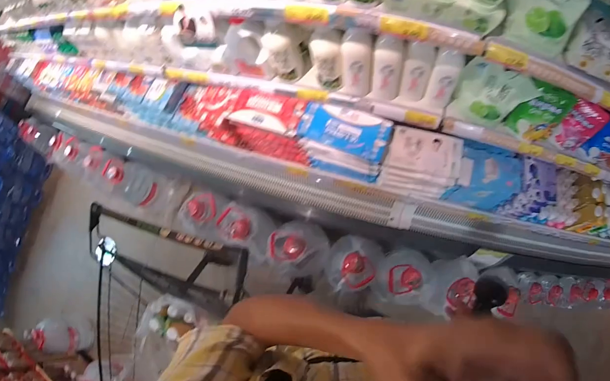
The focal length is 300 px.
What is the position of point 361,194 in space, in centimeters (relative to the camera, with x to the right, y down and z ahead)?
(21.3, 1.7, 113.1)

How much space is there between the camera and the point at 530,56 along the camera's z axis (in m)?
0.417

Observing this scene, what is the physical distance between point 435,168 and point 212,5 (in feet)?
2.405

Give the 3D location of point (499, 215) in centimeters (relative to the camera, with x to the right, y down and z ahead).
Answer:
(75.3, 12.7, 99.8)

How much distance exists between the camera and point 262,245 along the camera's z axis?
1170mm

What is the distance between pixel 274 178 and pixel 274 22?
2.280ft

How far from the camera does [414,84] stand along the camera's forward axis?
692mm

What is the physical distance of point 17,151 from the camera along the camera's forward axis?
1397 millimetres

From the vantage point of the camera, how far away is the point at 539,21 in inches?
13.73

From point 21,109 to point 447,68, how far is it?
2.595 metres

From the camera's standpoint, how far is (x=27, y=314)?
1455mm

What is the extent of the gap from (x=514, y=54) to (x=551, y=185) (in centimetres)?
55.4

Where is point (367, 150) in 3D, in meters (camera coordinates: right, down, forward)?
(0.173, -0.107, 0.824)

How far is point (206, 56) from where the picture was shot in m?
0.792

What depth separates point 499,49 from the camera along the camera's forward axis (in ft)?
1.435

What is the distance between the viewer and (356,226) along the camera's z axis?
4.150 ft
